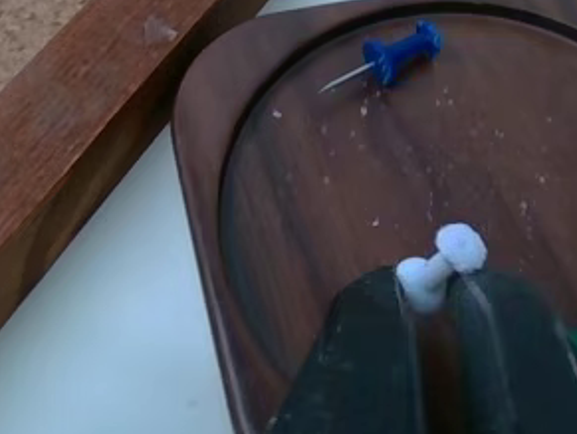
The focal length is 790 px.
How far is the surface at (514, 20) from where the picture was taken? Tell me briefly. Approximately 14.1 centimeters.
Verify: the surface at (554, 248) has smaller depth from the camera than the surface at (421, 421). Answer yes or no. No
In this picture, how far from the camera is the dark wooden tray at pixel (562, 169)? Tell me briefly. Around 12.6 centimeters.
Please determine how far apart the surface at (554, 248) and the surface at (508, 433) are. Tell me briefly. 6.0 centimeters
